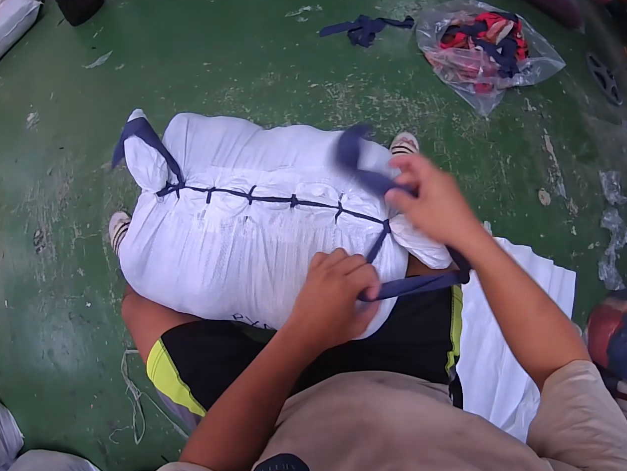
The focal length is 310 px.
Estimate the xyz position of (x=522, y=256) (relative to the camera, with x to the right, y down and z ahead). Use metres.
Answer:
(0.754, 0.065, 0.925)

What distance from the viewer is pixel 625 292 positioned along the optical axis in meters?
1.084

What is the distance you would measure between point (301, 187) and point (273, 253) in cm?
9.6

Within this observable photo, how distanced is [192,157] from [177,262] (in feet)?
0.517

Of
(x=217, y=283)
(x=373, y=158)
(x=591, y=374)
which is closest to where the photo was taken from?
(x=591, y=374)

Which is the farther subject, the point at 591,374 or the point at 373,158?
the point at 373,158

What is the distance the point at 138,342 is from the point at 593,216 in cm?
199.8

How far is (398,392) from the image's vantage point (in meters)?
0.317

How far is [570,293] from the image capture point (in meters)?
0.973

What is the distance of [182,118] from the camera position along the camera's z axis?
0.452 metres

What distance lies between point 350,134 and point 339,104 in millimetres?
781

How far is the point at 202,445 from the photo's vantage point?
24.9cm

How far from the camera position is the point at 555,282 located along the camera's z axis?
964 millimetres

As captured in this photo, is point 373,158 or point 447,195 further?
point 373,158

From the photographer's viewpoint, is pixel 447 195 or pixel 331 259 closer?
pixel 447 195

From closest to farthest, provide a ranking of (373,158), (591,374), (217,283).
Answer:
1. (591,374)
2. (217,283)
3. (373,158)

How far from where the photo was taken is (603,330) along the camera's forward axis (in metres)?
0.970

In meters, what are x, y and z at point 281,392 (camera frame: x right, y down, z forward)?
(-0.042, 0.170, 0.307)

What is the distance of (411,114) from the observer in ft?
3.640

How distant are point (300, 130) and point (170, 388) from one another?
1.486ft

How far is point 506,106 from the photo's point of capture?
3.893 feet

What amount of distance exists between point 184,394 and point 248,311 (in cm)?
16.8

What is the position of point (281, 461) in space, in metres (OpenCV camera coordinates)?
(-0.040, 0.200, 0.223)
